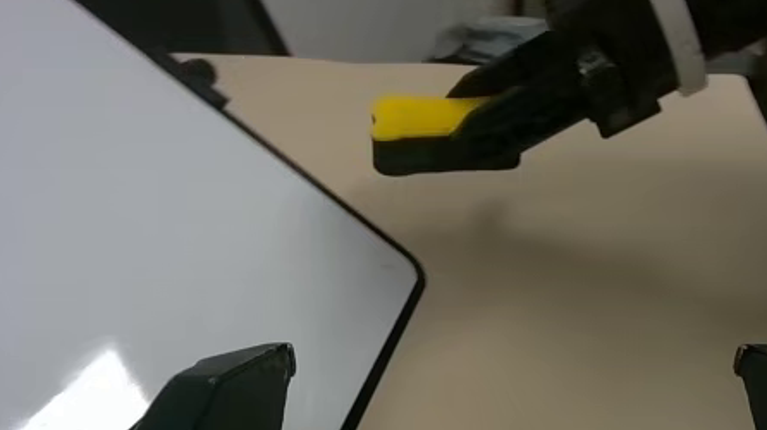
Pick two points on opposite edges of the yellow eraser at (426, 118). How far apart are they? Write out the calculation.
True span ≈ 3.8 cm
Opposite edges: (374, 118), (465, 118)
Span in pixels = 465 − 374 = 91 px
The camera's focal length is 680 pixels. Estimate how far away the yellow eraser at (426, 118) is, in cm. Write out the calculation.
Distance from the camera = focal length × true span / span in pixels = 680 × 3.8 / 91 = 28.4 cm
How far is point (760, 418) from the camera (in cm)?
9.7
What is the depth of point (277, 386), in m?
0.098
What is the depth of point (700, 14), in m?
0.253
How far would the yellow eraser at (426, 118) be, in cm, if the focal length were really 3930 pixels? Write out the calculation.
Distance from the camera = focal length × true span / span in pixels = 3930 × 3.8 / 91 = 164.1 cm
